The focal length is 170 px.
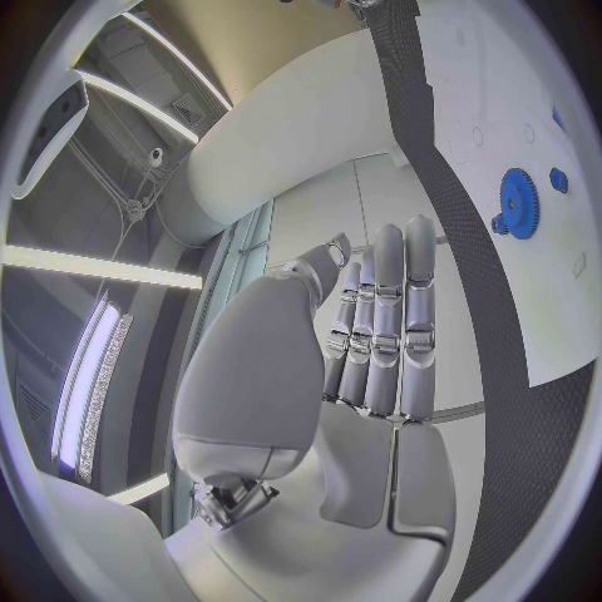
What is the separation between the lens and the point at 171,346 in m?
1.49

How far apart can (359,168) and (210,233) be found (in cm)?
182.1

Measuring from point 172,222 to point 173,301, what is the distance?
30.29 inches

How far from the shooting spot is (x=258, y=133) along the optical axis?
1.00 metres

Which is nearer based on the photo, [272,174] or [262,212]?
[272,174]

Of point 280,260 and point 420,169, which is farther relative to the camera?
point 280,260

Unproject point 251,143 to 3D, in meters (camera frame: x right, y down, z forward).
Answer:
(-0.412, -0.990, 1.058)

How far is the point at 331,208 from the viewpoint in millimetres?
1441

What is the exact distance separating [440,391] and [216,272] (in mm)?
2237

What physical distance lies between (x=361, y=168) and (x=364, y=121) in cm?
61.4

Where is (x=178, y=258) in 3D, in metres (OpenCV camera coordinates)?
(-1.634, -0.461, 1.822)

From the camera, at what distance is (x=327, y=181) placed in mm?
1624

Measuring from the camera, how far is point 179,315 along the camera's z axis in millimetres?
1649

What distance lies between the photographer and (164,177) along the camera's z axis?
1.60 m

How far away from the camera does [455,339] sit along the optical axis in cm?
73.0

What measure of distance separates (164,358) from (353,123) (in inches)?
94.43

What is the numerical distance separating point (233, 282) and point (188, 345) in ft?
2.63

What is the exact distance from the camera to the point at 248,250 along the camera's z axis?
2.05m

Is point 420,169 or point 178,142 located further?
point 178,142

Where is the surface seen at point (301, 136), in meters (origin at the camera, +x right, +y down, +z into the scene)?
(-0.022, -0.985, 1.020)

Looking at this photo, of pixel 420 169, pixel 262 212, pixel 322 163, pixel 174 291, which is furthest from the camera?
pixel 262 212

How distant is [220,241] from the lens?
190.7 cm

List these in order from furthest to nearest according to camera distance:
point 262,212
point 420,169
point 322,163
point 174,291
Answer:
1. point 262,212
2. point 174,291
3. point 322,163
4. point 420,169
